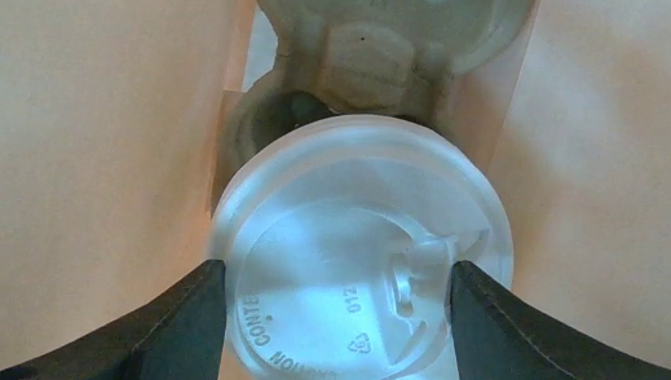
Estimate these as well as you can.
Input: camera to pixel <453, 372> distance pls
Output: 15.3 centimetres
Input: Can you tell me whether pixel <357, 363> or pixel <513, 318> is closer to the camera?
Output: Pixel <513, 318>
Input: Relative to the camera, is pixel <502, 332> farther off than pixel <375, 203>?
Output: Nope
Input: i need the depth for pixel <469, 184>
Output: 13.9 centimetres
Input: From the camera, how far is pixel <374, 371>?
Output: 15.0 centimetres
